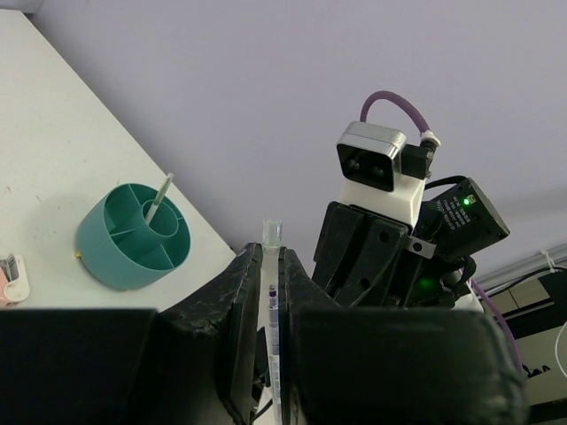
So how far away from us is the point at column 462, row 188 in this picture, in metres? about 0.290 m
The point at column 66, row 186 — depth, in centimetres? about 54.8 cm
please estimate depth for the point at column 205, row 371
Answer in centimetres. about 5.2 cm
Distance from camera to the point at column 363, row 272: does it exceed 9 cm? yes
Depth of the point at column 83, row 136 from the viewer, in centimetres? about 62.4 cm
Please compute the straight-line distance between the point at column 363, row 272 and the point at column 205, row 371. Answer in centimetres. about 18.8 cm
